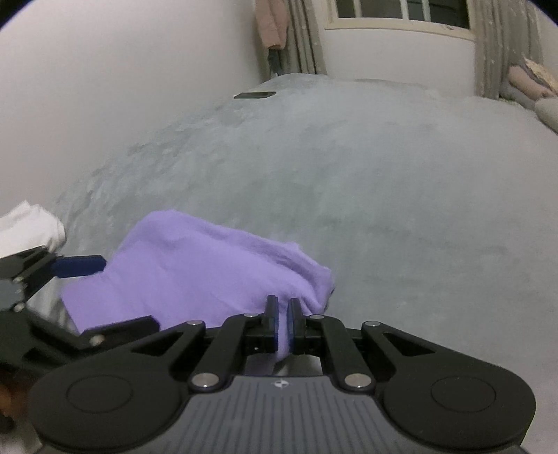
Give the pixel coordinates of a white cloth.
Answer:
(27, 227)

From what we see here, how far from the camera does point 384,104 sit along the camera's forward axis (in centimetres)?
62.8

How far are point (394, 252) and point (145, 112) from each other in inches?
59.71

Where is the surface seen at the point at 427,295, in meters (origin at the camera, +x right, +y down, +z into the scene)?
(0.111, 0.040, 0.171)

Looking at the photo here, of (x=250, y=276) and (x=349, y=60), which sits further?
(x=349, y=60)

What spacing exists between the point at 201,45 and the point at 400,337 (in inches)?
80.03

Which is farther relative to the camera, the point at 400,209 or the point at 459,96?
the point at 459,96

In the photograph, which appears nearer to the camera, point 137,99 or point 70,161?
point 70,161

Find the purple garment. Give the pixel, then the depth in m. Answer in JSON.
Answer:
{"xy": [195, 272], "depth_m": 0.174}

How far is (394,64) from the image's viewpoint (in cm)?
175.1

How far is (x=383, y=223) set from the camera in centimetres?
24.0

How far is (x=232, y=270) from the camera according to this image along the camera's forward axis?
0.556 feet

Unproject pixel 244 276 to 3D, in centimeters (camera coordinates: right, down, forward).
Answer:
(-2.3, 2.2, 16.5)

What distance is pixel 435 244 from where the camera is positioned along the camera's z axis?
0.207 meters

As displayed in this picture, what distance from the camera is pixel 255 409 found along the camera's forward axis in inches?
1.88

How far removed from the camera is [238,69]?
1829 mm

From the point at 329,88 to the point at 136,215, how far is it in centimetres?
91.4

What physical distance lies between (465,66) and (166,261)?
2.635m

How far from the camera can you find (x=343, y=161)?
354 millimetres

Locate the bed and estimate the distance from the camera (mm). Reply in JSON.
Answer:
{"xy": [383, 192], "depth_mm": 280}
